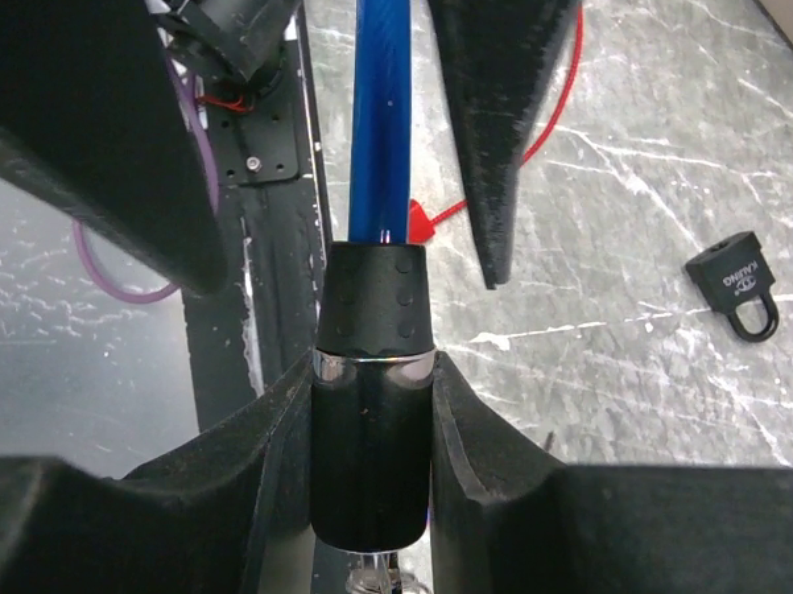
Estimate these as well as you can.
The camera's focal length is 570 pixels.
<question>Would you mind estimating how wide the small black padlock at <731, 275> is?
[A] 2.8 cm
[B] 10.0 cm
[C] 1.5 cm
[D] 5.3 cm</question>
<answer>[D] 5.3 cm</answer>
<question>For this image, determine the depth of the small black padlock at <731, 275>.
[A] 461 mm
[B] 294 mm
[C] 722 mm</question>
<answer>[A] 461 mm</answer>
